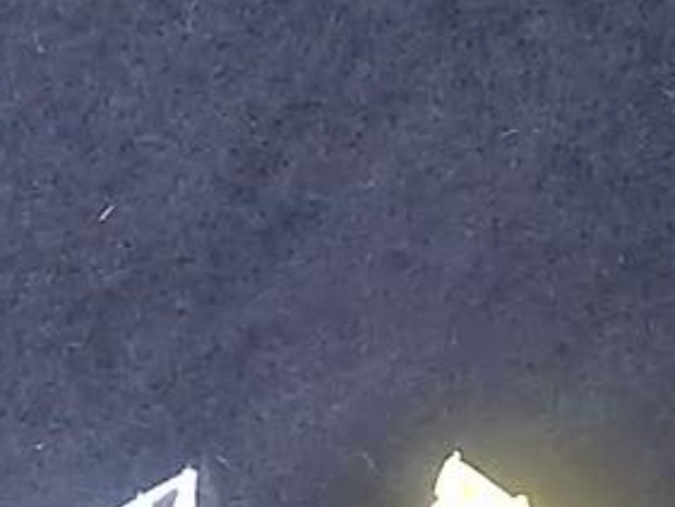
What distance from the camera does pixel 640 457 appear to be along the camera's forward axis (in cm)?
16.3

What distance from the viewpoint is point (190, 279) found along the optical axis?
16.0 centimetres

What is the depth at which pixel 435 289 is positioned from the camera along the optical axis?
6.42 inches

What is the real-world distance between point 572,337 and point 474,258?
19 millimetres

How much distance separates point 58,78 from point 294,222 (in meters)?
0.040

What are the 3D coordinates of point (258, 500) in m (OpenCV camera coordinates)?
(-0.012, 0.036, 0.157)

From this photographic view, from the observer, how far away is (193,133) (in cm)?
16.3

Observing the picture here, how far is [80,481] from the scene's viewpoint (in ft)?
0.510

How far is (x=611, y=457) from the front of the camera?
16.3 centimetres

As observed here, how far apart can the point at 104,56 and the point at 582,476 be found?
0.309ft

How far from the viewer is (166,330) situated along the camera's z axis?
0.521ft

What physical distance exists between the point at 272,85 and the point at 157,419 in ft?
0.171

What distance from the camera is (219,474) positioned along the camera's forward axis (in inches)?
6.18

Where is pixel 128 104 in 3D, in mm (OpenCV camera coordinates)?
(-31, -22, 162)

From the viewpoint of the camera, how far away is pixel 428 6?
168 mm

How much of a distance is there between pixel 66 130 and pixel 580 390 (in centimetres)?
8.5

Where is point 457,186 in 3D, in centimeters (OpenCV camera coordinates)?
(1.8, -1.0, 16.5)

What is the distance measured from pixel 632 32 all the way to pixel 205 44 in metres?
0.065
